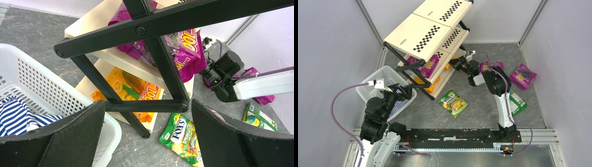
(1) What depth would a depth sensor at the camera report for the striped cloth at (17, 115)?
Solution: 30.5 cm
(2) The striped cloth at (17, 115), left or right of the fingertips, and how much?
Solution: left by 26.7 cm
